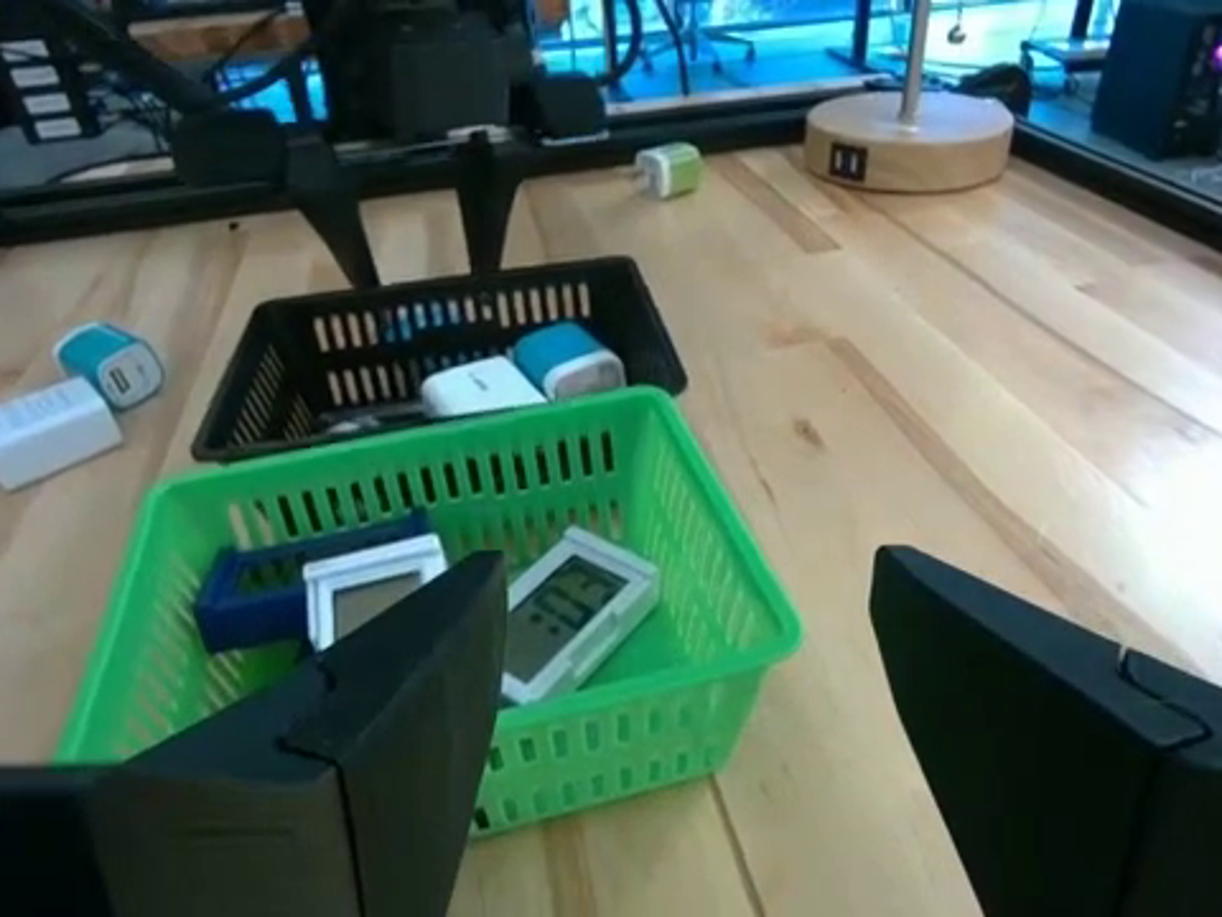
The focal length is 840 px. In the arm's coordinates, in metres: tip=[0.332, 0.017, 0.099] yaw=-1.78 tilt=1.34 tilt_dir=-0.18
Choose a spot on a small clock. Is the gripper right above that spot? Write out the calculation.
Small clock: pixel (581, 597)
Spot straight below the gripper: below the picture
Gap right in the picture ≈ -0.036 m
Gap up in the picture ≈ 0.100 m
Picture right, in the arm's axes = (cos(yaw), sin(yaw)) = (cos(-1.78), sin(-1.78)) = (-0.208, -0.978)
Picture up, in the arm's axes = (-sin(yaw), cos(yaw)) = (0.978, -0.208)
Move = gap right × picture right + gap up × picture up = -0.036 × (-0.208, -0.978) + 0.100 × (0.978, -0.208) = (0.105, 0.014) m
Target = tip + move = (0.332, 0.017) + (0.105, 0.014) = (0.437, 0.031) m
Length of the move = √(0.105² + 0.014²) = 0.106 m
Lined up (within 0.02 m)? 0.106 ≥ 0.02, so no
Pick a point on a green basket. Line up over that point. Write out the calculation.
Green basket: pixel (589, 462)
Spot straight below the gripper: below the picture
Gap right in the picture ≈ -0.031 m
Gap up in the picture ≈ 0.138 m
Picture right, in the arm's axes = (cos(yaw), sin(yaw)) = (cos(-1.78), sin(-1.78)) = (-0.208, -0.978)
Picture up, in the arm's axes = (-sin(yaw), cos(yaw)) = (0.978, -0.208)
Move = gap right × picture right + gap up × picture up = -0.031 × (-0.208, -0.978) + 0.138 × (0.978, -0.208) = (0.141, 0.002) m
Target = tip + move = (0.332, 0.017) + (0.141, 0.002) = (0.473, 0.019) m
Length of the move = √(0.141² + 0.002²) = 0.141 m
Lined up already (within 0.02 m)? 0.141 ≥ 0.02, so no
